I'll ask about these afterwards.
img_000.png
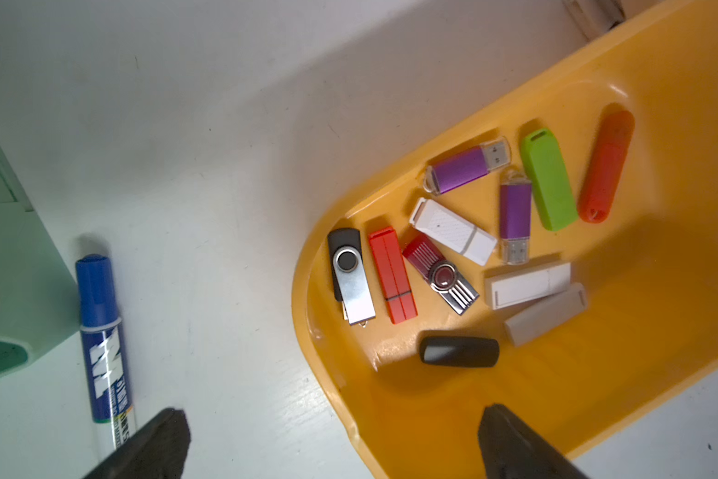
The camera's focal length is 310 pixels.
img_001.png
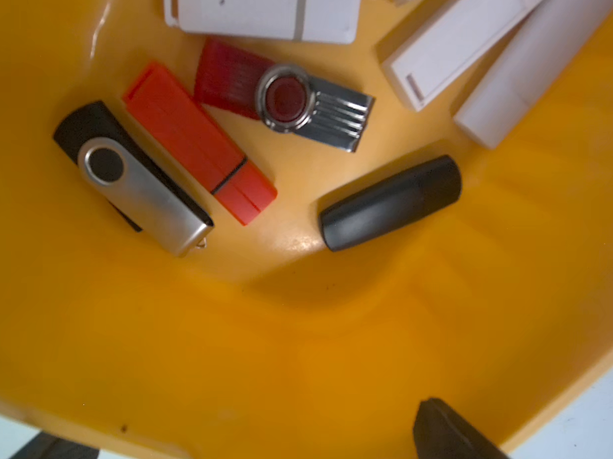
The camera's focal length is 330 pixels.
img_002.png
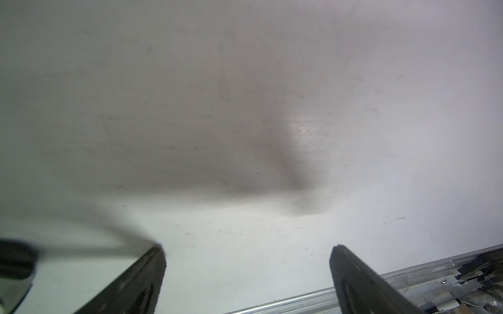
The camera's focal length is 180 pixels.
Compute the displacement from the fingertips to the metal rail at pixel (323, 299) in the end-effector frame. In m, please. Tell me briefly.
Estimate: 0.095 m right, 0.171 m down and 0.061 m forward.

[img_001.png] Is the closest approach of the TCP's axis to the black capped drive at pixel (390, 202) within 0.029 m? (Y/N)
N.

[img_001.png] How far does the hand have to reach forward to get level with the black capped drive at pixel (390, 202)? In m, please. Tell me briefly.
Something like 0.051 m.

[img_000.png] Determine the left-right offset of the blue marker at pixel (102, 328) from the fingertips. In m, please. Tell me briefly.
Roughly 0.123 m left for the blue marker at pixel (102, 328).

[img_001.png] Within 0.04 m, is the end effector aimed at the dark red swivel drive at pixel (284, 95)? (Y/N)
N.

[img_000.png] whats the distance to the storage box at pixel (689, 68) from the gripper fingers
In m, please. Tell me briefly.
Something like 0.222 m.

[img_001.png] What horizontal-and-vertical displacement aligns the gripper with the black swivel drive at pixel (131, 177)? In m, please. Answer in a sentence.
It needs 0.042 m left and 0.053 m up.

